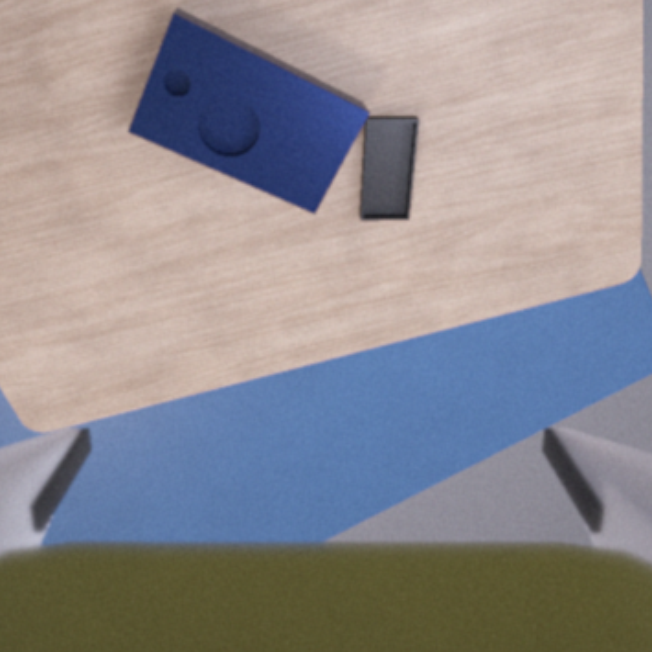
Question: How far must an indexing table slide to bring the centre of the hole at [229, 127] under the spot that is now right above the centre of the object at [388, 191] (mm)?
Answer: 111

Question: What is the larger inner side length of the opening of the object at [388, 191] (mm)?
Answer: 68

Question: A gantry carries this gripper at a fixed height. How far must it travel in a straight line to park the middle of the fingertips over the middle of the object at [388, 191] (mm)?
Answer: 107

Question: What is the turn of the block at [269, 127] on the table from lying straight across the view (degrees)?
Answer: 28

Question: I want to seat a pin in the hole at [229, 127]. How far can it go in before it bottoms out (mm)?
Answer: 9

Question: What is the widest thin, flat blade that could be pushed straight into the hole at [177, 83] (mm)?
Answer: 15

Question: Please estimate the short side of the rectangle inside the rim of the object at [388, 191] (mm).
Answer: 31

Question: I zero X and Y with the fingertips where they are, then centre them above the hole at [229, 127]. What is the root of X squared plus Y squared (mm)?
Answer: 38

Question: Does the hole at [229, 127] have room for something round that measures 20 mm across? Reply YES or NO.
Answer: YES.

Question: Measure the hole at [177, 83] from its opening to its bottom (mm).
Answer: 10

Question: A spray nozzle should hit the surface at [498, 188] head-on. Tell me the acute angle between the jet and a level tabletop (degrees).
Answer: 90

